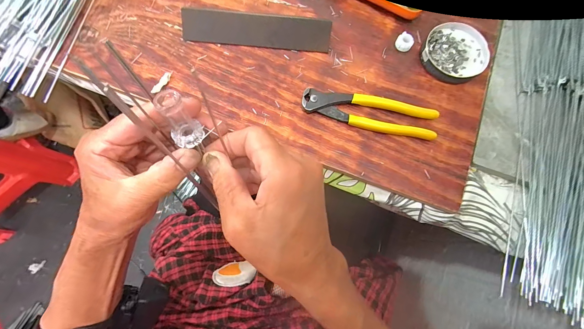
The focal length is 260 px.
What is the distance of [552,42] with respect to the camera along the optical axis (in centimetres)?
36.4

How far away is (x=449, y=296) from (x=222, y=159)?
2.039 ft

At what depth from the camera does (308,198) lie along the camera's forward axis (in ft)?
0.576

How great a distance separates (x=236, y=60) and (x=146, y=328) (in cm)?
33.9

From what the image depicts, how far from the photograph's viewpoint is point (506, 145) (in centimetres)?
33.5

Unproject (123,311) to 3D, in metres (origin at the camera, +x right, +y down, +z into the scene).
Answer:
(-0.174, 0.152, 0.273)

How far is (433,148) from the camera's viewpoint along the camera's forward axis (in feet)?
1.076

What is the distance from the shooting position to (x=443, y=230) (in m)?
0.692

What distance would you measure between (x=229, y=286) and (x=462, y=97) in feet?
1.261

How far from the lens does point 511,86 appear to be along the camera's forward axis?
14.00 inches

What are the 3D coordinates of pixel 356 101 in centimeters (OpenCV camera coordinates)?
(8.0, -7.8, 32.9)

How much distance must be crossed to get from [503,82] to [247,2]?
14.44 inches

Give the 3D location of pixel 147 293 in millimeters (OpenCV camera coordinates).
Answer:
(-157, 140, 288)

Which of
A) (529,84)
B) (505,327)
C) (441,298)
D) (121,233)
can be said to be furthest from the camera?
(441,298)

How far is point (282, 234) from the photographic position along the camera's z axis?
6.75 inches

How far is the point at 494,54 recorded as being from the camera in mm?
364

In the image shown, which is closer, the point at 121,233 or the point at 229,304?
the point at 121,233

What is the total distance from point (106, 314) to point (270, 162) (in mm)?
234

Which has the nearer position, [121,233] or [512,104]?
[121,233]

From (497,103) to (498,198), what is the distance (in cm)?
12.5

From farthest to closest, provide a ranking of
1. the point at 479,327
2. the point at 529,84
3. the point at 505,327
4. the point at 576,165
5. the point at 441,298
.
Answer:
the point at 441,298
the point at 479,327
the point at 505,327
the point at 529,84
the point at 576,165

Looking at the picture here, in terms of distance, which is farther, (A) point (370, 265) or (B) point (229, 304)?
(A) point (370, 265)

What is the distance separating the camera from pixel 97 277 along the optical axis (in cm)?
23.6
